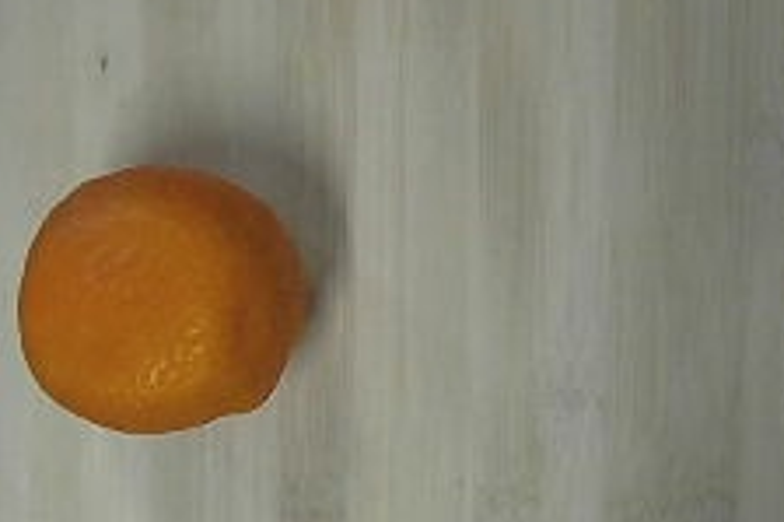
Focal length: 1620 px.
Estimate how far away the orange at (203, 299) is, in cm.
38.9
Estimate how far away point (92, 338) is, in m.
0.38
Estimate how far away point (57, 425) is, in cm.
45.4
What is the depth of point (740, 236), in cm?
44.1
